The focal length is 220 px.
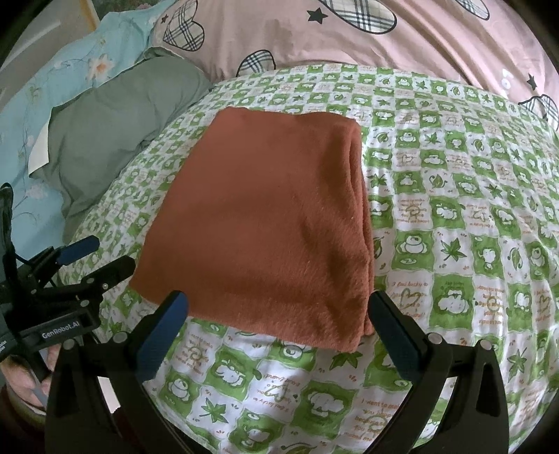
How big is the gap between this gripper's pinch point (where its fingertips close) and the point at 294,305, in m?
0.027

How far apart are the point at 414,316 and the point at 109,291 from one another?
0.346 m

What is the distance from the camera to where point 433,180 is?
199 millimetres

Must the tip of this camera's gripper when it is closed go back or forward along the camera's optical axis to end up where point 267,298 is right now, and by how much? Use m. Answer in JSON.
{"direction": "forward", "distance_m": 0.024}

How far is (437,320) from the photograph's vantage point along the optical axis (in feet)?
0.378

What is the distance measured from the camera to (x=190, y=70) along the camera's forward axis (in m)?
0.487

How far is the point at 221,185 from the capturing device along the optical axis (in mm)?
222

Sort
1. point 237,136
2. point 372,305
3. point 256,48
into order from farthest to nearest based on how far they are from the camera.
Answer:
point 256,48
point 237,136
point 372,305

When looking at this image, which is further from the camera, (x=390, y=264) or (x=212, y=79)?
(x=212, y=79)

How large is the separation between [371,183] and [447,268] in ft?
0.439

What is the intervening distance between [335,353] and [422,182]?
0.206 meters

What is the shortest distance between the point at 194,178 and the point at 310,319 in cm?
20.0

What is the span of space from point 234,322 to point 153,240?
0.447 ft

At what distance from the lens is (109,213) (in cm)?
34.4

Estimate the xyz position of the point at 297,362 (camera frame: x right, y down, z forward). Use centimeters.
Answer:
(1.6, 10.4, 14.6)

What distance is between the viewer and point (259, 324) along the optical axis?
144 millimetres

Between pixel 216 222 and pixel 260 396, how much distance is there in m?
0.161

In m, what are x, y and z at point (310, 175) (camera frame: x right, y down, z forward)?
(0.033, -0.054, 0.207)

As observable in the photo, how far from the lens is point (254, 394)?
0.443ft

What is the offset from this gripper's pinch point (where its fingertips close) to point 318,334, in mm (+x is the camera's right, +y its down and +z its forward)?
(27, 34, 2)

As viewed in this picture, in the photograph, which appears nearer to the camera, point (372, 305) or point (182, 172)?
point (372, 305)

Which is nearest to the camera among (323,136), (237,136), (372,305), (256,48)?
(372,305)

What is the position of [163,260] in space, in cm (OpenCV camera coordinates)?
(-11.6, 3.1, 19.7)

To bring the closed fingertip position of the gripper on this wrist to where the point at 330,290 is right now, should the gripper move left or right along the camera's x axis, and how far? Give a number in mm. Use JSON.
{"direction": "right", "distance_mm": 38}

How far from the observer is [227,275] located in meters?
0.170

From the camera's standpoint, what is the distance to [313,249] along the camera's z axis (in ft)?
0.538
